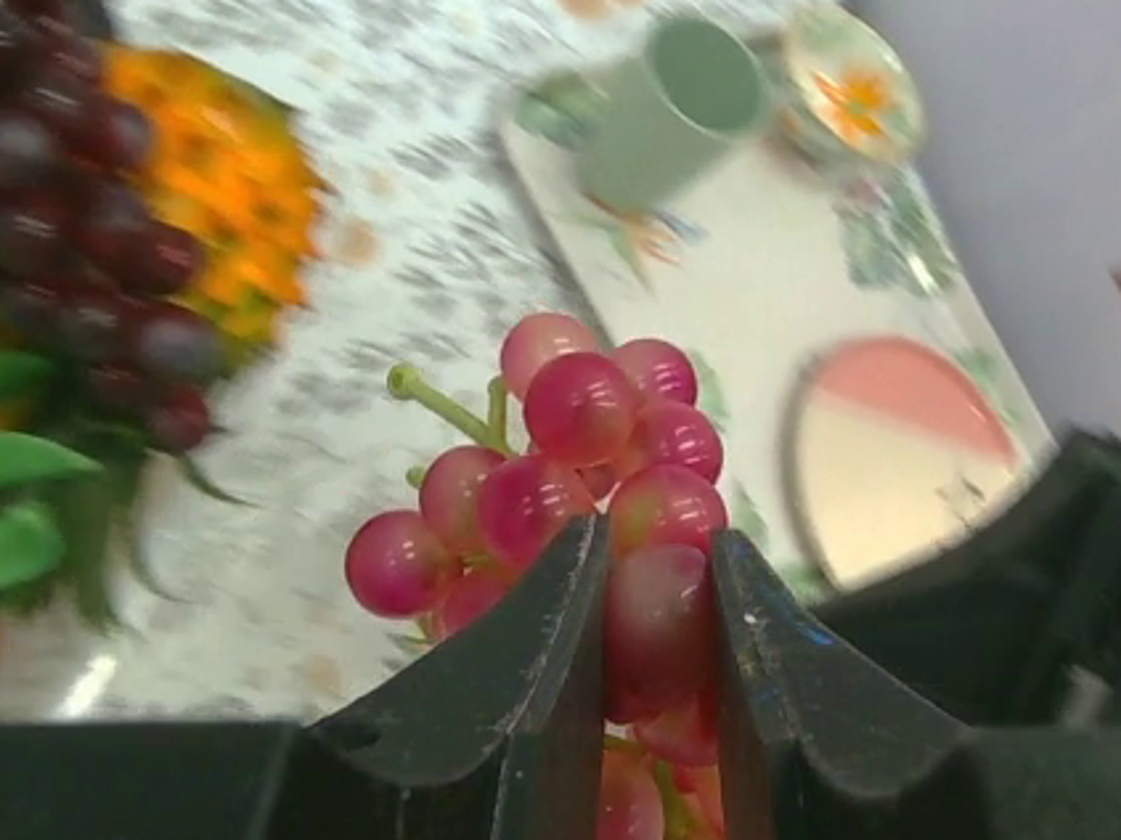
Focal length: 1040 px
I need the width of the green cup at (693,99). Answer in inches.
Somewhere near 2.8 inches.
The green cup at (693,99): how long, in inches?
around 4.8 inches
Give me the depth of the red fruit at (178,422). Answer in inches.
I'd say 12.0 inches.
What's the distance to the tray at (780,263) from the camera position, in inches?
I'd say 26.9 inches.
